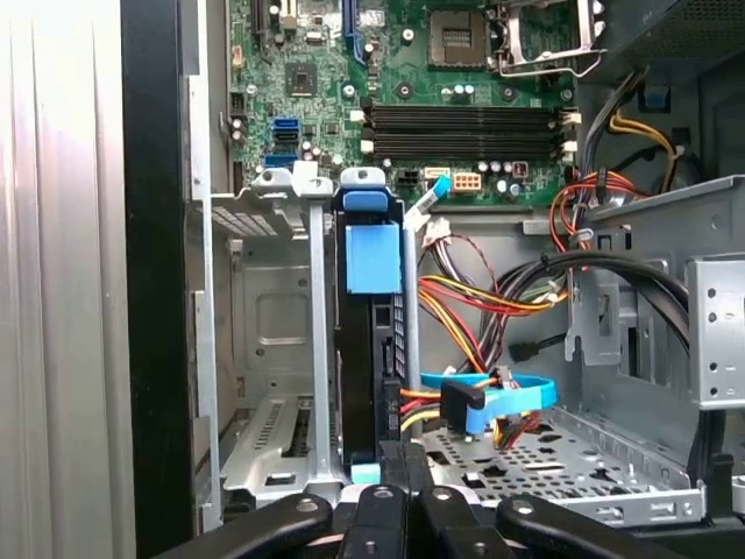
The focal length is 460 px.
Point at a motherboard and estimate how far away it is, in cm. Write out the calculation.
Location: (389, 84)
Endpoints: (229, 103), (573, 103)
Size in the image = 573 − 229 = 344 px
Real size ≈ 24.1 cm
Distance from the camera = focal length × real size / size in the image = 460 × 24.1 / 344 = 32.2 cm
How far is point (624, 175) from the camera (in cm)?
34.7
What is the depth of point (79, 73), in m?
0.315
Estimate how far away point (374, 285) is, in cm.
17.7
